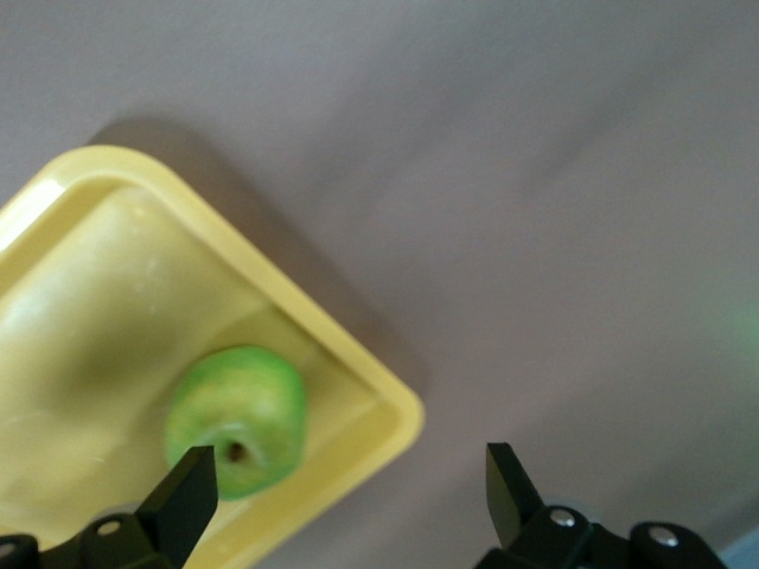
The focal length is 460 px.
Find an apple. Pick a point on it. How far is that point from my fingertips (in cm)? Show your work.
Where the fingertips would meet: pixel (351, 453), depth ~ 16.4 cm
Apple: pixel (238, 402), depth ~ 24.1 cm
Forward = object depth - fingertip depth = 24.1 - 16.4 = 7.7 cm
Right of the fingertips ~ -6.5 cm
Down from the fingertips ~ 0.1 cm
Distance = sqrt(forward**2 + right**2 + down**2) = sqrt(7.7**2 + (-6.5)**2 + 0.1**2) = 10.1 cm
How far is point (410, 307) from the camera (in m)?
0.308
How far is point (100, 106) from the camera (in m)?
0.217
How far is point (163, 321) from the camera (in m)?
0.268
